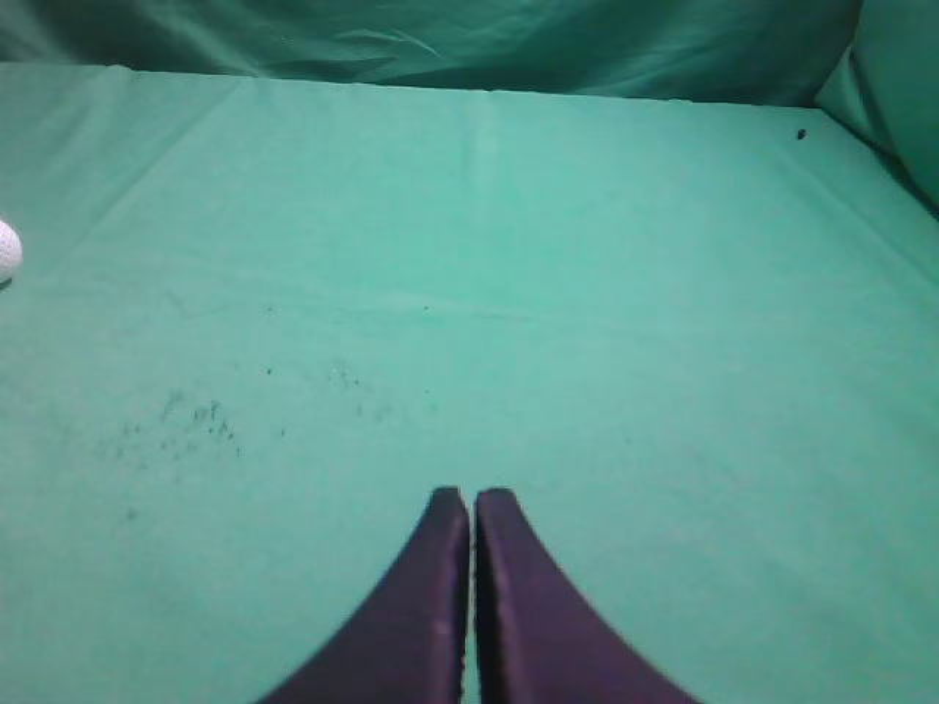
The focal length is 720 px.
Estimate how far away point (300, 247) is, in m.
0.451
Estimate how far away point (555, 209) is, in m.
0.497
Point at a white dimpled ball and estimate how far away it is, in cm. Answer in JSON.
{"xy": [11, 250], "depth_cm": 38.4}
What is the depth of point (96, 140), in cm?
57.2
